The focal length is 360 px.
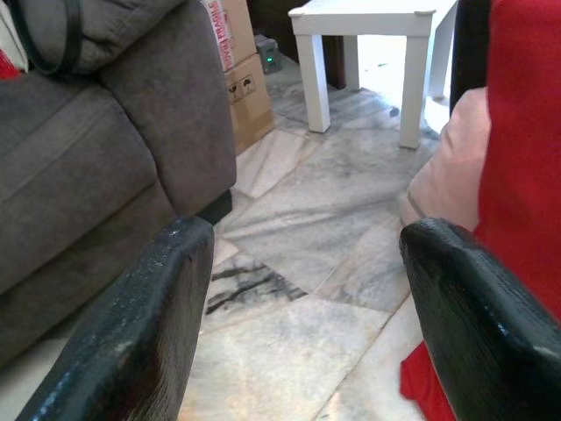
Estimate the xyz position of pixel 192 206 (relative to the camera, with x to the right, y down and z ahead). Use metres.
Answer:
(-0.203, -0.009, 0.783)

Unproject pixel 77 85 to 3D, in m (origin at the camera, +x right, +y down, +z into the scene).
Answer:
(-0.317, -0.192, 0.540)

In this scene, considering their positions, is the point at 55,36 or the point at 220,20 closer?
the point at 55,36

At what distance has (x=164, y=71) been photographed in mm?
611

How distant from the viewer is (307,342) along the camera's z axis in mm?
635

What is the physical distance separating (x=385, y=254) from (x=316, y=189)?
0.861ft

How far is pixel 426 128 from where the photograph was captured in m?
1.007

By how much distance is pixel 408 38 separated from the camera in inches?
30.81

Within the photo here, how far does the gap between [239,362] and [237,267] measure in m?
0.212

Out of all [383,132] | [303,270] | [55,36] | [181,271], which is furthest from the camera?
[383,132]

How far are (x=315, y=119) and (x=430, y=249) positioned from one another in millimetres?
1016

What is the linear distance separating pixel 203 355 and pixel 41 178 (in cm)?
40.0

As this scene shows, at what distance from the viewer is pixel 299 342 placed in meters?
0.638

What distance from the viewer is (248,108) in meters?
1.043

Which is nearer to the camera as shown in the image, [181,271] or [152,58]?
[181,271]

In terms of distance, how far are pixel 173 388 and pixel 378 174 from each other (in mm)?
889

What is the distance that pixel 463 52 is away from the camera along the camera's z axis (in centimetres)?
52.6

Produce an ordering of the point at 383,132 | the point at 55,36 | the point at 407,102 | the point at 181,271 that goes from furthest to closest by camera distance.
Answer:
the point at 383,132 > the point at 407,102 > the point at 55,36 > the point at 181,271

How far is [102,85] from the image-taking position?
561mm

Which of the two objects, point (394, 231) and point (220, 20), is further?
point (220, 20)

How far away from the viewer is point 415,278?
9.3 centimetres

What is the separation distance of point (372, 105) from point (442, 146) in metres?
0.650

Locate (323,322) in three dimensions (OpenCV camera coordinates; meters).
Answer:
(0.073, 0.206, 0.656)
